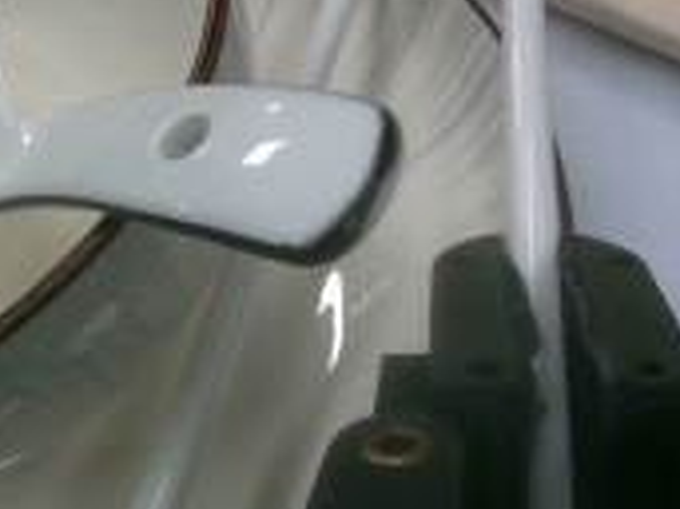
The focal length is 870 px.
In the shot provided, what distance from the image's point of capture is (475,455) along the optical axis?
7.7 cm

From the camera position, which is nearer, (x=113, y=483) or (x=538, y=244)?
(x=538, y=244)

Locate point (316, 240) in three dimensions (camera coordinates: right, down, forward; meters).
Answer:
(-0.002, -0.001, 0.074)

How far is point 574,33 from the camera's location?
191mm

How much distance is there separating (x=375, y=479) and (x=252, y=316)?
9.7 centimetres

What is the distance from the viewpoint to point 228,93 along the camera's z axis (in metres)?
0.086

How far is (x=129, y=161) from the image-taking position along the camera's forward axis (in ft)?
0.291

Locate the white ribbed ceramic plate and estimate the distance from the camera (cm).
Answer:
(423, 17), 16.5 cm

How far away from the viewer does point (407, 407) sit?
0.078m

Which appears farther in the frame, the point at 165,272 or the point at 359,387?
the point at 359,387

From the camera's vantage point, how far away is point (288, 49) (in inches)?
7.29

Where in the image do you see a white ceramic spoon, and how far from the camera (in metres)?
[77,169], 0.094 metres

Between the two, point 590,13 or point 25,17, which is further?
point 590,13

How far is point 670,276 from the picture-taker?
0.163 meters

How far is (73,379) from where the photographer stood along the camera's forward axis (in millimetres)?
107

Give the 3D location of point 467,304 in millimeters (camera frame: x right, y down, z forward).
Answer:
(13, 5, 89)

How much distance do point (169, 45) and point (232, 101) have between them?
2.27 inches

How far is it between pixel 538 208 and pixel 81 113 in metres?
0.057
